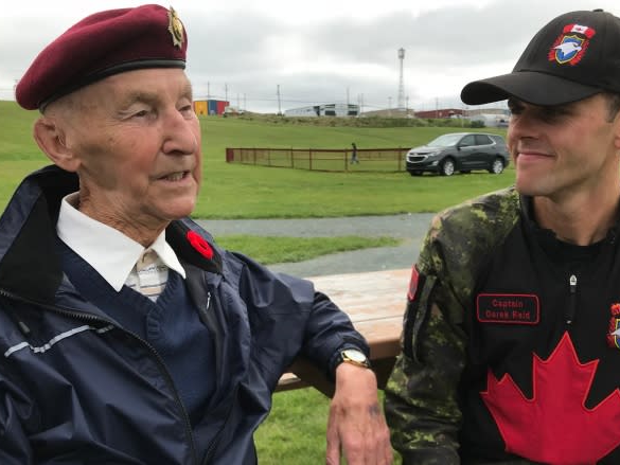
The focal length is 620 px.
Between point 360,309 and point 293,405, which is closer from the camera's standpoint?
point 360,309

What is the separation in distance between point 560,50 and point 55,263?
4.75 ft

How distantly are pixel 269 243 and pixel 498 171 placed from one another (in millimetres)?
14574

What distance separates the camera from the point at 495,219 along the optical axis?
6.12 ft

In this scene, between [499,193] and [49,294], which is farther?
[499,193]

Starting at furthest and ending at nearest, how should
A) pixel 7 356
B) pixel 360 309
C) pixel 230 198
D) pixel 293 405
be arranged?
1. pixel 230 198
2. pixel 293 405
3. pixel 360 309
4. pixel 7 356

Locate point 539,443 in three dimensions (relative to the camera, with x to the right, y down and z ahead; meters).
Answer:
(0.68, 0.62, 1.83)

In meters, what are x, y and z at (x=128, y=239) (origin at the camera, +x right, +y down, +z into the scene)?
(-0.47, 0.02, 1.62)

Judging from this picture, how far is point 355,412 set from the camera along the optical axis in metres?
1.70

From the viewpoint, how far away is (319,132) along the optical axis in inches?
2268

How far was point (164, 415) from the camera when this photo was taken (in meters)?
1.49

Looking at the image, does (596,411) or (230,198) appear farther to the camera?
(230,198)

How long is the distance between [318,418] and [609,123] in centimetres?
235

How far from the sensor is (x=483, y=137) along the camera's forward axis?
19.9 meters

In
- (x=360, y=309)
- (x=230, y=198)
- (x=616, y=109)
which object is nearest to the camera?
(x=616, y=109)

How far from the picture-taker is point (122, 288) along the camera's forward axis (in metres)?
1.57

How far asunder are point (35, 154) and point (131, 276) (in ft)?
114

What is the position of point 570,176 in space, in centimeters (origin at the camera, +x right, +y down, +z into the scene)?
(74, -16, 175)

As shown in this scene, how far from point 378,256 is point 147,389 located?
18.1 ft

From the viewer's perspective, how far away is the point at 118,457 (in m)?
1.44

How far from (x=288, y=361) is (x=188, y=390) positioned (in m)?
0.38

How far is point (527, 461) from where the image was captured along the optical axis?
187 centimetres

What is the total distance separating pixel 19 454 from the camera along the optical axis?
130cm
